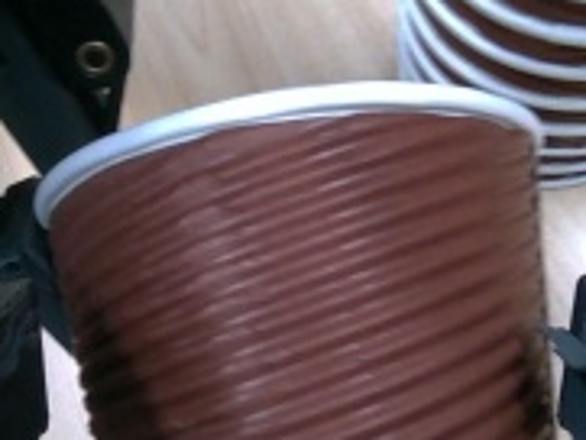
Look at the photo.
Q: What's farther from the viewpoint: the spot at (348, 341) or the spot at (364, 1)? Use a full sentence.
A: Measured from the camera, the farther of the spot at (348, 341) and the spot at (364, 1) is the spot at (364, 1).
Q: Estimate how far from the lens the spot at (27, 428) is. Use a full sentence.
A: In camera coordinates, the spot at (27, 428) has a depth of 8.2 cm.
Q: From where this photo was taken, how far away is the spot at (564, 276)? Tell me briefly.
A: The spot at (564, 276) is at a depth of 21.9 cm.
Q: Could you estimate how far the spot at (260, 250) is from the camera? Use a full sentence.
A: The spot at (260, 250) lies at roughly 8.8 cm from the camera.
